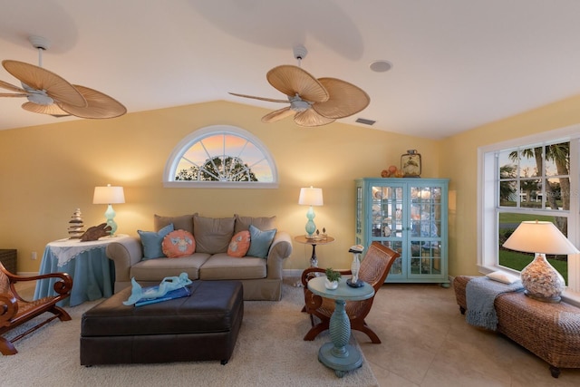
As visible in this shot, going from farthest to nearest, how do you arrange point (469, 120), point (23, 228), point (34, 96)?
point (23, 228), point (469, 120), point (34, 96)

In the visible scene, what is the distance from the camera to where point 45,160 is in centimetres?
398

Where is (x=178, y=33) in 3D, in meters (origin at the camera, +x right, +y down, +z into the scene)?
(-1.00, -1.44, 2.35)

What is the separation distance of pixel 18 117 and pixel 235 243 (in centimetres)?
345

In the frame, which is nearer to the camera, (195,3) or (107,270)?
(195,3)

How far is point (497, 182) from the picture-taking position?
10.8ft

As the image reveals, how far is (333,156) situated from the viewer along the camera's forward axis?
13.9ft

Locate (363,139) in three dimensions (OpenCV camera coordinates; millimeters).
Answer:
(1201, -884, 4262)

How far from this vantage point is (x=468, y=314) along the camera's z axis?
2.54m

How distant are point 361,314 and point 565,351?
141 cm

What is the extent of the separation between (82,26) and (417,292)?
14.9ft

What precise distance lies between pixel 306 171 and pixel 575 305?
322 cm

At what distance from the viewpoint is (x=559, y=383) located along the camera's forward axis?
1833mm

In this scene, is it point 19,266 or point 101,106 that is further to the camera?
point 19,266

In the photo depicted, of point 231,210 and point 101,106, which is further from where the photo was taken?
point 231,210

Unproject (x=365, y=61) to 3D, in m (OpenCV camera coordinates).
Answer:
(0.67, -1.17, 2.31)

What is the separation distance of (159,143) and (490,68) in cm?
421

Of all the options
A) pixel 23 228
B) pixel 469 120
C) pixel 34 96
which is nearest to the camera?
pixel 34 96

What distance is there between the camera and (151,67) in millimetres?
2855

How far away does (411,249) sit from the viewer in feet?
12.3

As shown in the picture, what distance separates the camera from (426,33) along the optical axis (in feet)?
6.12

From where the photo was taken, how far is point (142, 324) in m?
1.98

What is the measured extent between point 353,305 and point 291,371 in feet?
2.58
